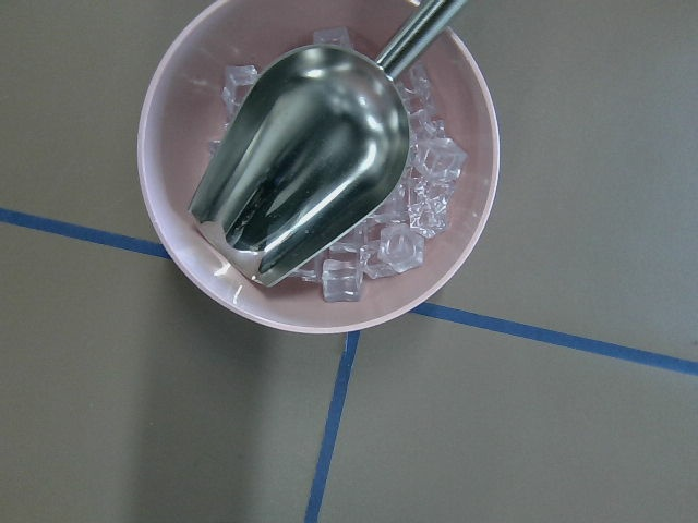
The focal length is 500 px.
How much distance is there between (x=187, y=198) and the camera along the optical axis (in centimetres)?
31.7

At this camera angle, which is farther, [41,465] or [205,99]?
[41,465]

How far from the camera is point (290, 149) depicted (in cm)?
28.3

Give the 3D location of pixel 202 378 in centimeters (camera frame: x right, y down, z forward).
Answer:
(-11.1, 9.0, 37.9)

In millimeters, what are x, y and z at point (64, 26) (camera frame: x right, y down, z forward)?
(-209, -172, 368)

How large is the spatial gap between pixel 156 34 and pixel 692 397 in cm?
49.1

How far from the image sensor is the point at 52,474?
0.378m

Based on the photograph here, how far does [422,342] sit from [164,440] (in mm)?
209

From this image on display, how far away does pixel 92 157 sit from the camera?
1.220ft

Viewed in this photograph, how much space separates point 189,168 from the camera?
1.062ft

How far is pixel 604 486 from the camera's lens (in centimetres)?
38.8

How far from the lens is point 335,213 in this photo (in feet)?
0.956

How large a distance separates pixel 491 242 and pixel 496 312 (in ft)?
0.175

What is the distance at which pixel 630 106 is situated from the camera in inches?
14.92

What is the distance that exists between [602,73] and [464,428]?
289 millimetres

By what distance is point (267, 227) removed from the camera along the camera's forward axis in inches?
11.87

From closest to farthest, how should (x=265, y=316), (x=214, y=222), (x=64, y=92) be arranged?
(x=265, y=316), (x=214, y=222), (x=64, y=92)

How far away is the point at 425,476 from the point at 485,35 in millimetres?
337

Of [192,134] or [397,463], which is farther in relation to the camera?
[397,463]

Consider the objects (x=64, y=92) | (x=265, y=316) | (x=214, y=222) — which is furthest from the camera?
(x=64, y=92)

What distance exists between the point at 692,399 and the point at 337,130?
345mm

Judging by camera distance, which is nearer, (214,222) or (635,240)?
(214,222)

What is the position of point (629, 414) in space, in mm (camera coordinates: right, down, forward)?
(216, 120, 387)
